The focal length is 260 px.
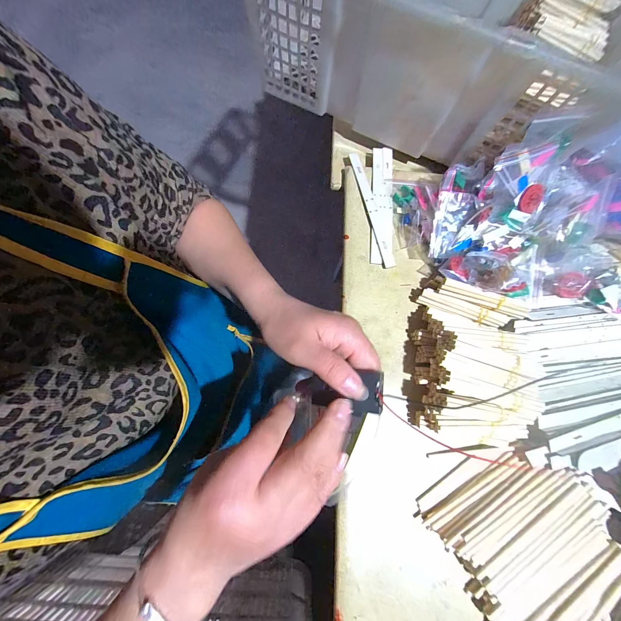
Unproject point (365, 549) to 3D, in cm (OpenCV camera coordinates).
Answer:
(5.8, 25.2, 27.9)

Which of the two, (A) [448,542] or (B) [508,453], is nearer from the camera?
(A) [448,542]

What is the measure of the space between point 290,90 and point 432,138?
0.737 feet

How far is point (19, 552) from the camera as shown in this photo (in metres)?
0.199

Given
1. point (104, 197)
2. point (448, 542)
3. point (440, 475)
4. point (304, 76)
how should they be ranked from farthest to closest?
point (304, 76), point (440, 475), point (448, 542), point (104, 197)

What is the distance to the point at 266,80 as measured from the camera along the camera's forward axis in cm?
39.9

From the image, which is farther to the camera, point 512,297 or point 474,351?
point 512,297

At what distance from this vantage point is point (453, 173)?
347 mm

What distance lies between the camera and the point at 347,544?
28.0 cm

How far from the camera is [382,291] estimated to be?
363 millimetres

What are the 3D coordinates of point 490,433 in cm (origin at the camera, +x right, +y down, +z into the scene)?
(20.0, 13.7, 29.4)

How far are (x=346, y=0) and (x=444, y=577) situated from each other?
607mm

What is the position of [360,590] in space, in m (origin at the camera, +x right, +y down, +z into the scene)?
(0.051, 0.287, 0.271)

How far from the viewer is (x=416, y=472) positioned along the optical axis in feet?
1.008

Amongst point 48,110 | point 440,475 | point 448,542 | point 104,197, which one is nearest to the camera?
point 48,110

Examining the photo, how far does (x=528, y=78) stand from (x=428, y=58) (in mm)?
106

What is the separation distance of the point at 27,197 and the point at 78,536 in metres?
0.270

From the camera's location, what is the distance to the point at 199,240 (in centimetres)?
29.5

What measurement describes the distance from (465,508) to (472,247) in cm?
30.4

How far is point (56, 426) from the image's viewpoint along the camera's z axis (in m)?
0.182

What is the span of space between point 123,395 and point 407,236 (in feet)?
1.266

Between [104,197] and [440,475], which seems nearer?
[104,197]

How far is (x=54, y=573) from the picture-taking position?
51.9cm
